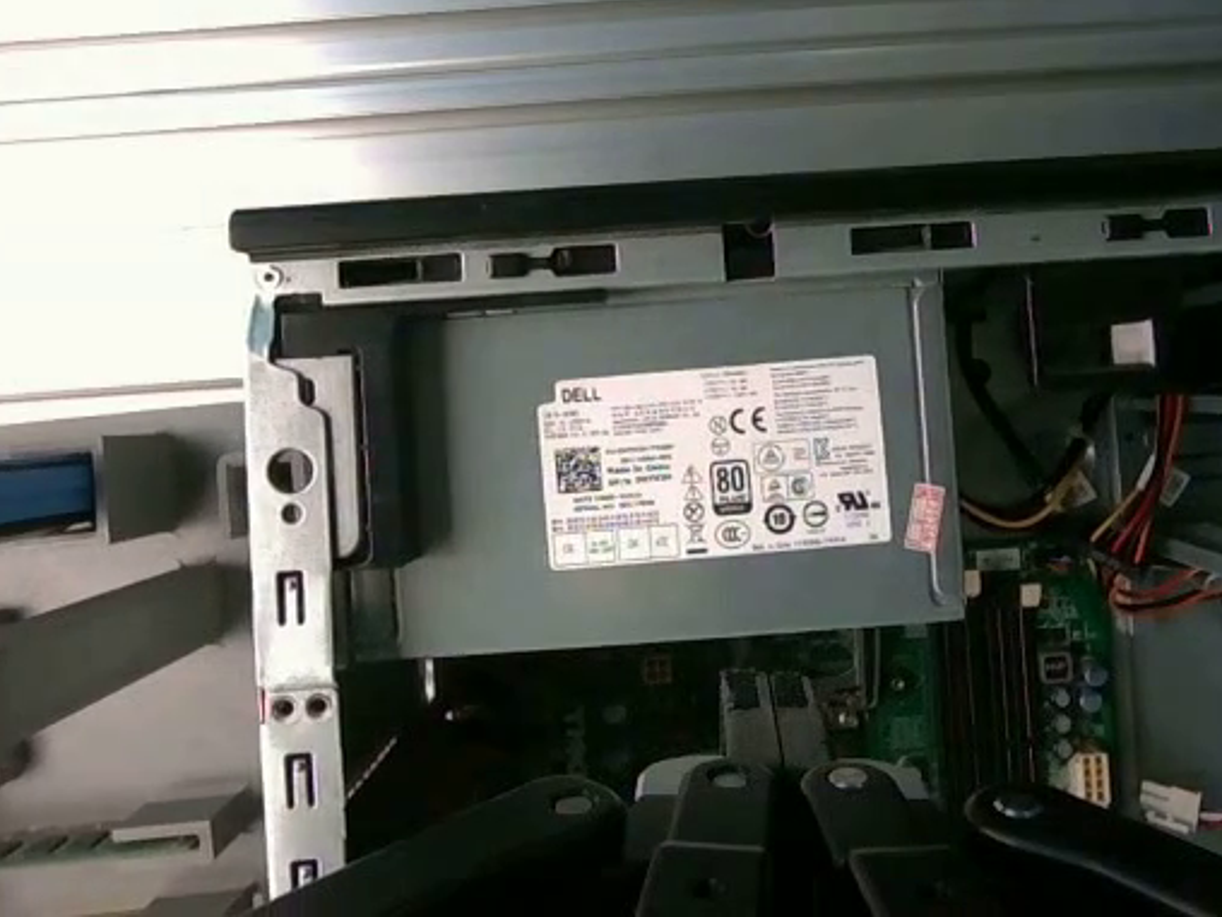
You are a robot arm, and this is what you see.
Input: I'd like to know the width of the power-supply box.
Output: The power-supply box: about 77 mm.
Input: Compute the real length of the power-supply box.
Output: 122 mm, roughly.
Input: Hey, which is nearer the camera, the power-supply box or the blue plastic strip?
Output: That would be the power-supply box.
